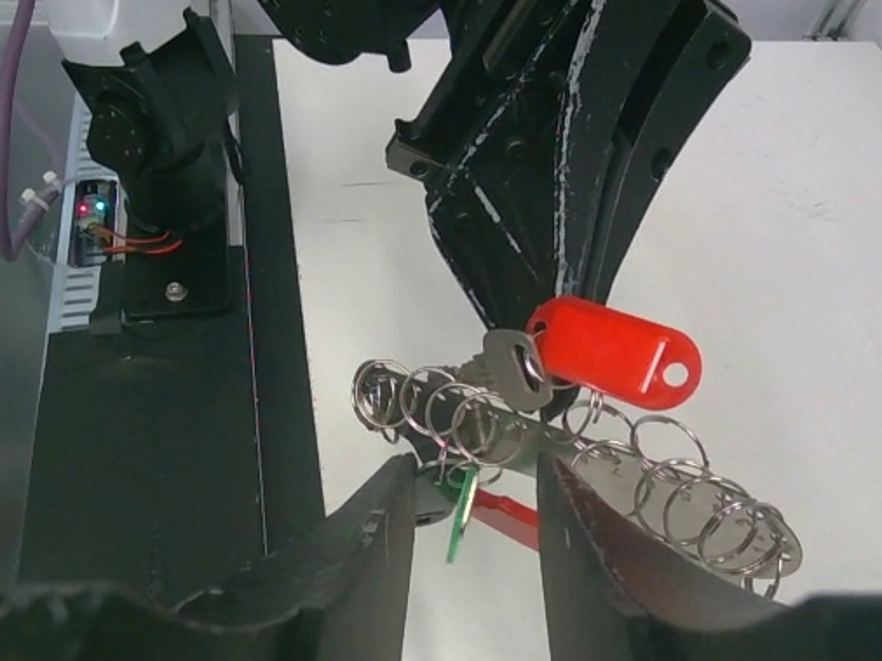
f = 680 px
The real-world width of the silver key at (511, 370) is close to 2.3 cm.
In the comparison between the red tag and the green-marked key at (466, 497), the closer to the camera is the red tag.
